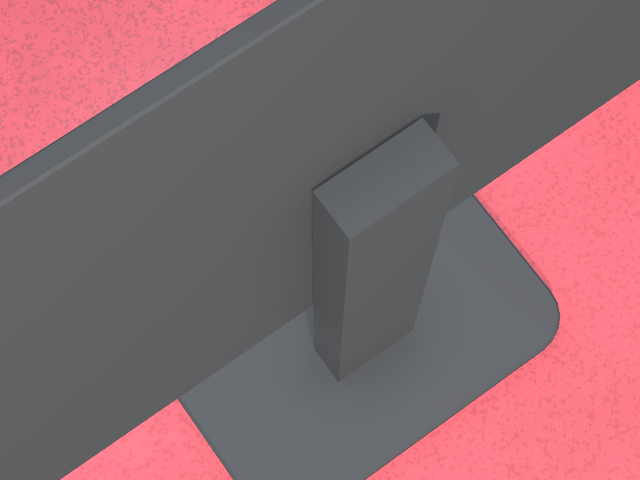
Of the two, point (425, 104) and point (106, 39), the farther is point (106, 39).
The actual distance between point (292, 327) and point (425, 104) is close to 28.5 cm.
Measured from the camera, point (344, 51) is 43.0 cm away.
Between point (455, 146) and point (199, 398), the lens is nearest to point (455, 146).
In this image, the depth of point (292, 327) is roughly 78.8 cm.
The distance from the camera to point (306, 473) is 76.1 cm.
